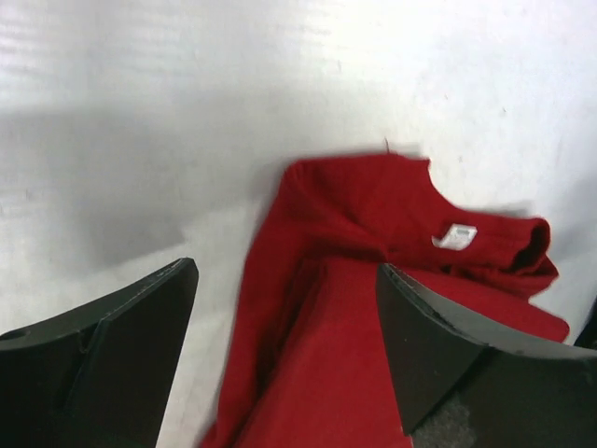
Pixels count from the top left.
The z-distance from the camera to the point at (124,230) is 148 millimeters.
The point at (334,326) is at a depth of 181 millimeters.
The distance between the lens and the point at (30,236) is 133 millimeters.
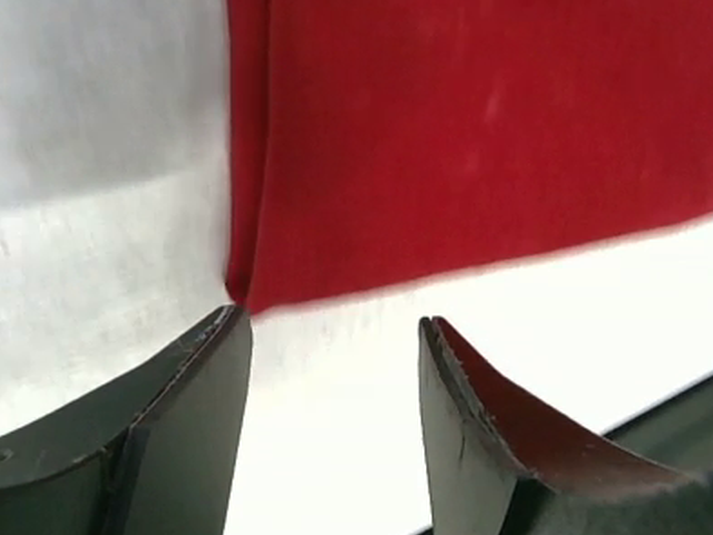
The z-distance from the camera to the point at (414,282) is 220 millimeters.
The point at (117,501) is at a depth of 73 millimeters.
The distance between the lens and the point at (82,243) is 174 millimeters.
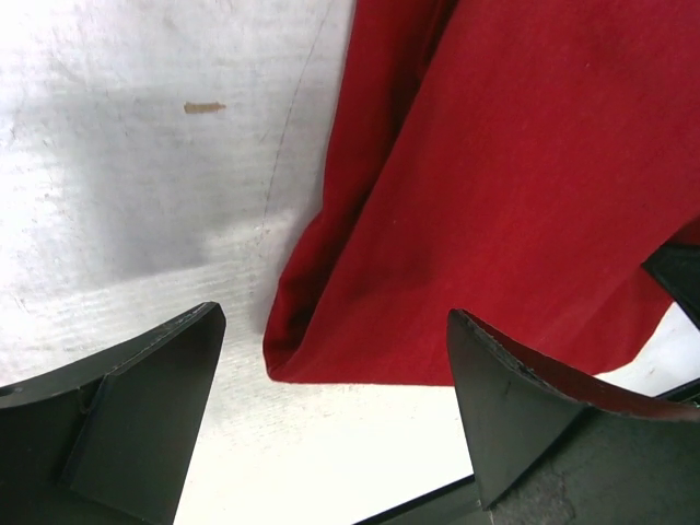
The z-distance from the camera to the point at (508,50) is 135 millimeters.
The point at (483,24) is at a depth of 131 millimeters.
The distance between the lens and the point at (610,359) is 267 millimeters.
